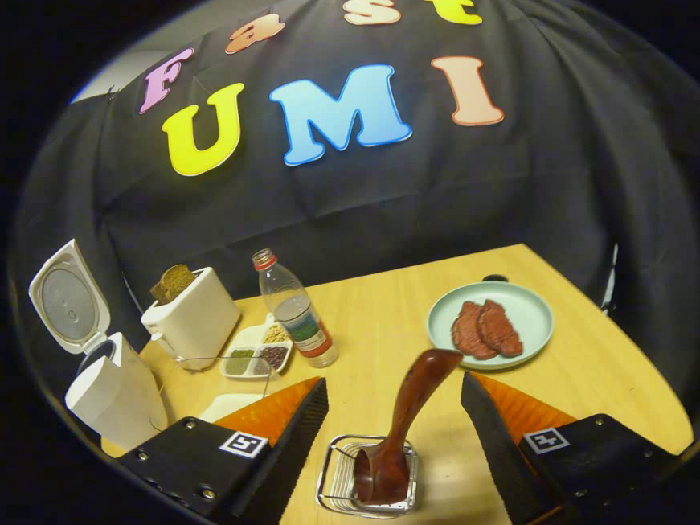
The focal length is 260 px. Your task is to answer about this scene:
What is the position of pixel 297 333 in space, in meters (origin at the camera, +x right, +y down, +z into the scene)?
(-0.079, 0.115, 0.362)

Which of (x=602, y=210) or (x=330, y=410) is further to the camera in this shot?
(x=602, y=210)

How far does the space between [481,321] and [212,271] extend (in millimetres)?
588

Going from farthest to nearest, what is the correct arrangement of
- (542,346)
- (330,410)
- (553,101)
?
1. (553,101)
2. (330,410)
3. (542,346)

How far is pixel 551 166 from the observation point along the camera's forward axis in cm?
54.3

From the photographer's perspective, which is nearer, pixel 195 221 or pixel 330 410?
pixel 330 410

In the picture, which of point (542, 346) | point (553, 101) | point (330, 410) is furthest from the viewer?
point (553, 101)

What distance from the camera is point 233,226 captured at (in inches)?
29.56

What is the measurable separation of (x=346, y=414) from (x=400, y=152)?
664 millimetres

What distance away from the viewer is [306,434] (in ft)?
0.32

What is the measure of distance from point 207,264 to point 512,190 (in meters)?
0.99

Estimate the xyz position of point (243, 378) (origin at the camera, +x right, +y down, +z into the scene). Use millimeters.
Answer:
(-206, 234, 407)

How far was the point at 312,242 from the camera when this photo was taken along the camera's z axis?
74.4 centimetres

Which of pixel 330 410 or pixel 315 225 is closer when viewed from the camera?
pixel 330 410

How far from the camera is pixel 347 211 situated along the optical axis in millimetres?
699

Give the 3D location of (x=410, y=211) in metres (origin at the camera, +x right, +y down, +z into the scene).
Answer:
(0.158, -0.155, 0.673)

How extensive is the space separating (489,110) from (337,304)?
71.8 centimetres

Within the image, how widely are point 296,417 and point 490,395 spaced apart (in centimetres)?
9.5

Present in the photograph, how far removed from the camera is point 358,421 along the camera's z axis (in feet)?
0.92

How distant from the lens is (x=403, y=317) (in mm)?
458

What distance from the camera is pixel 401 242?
2.318 ft

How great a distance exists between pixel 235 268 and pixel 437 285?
62.9cm

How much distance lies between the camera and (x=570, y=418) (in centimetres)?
5.9
